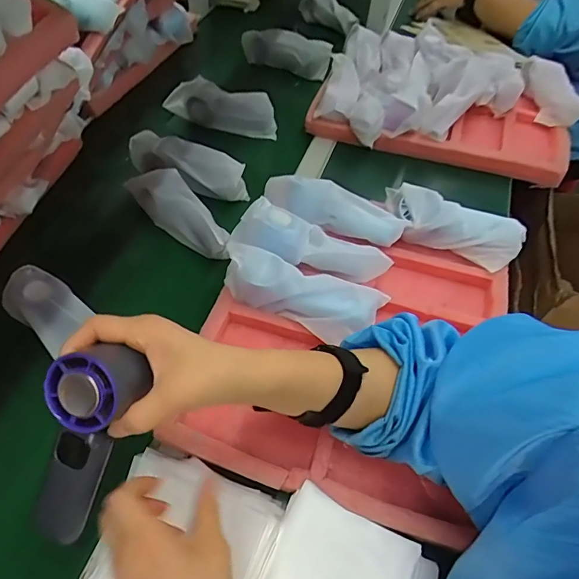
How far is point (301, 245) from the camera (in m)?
0.524
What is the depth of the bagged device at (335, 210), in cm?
59.3
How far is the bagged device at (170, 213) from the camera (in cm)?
63.3
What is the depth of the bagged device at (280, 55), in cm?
91.9
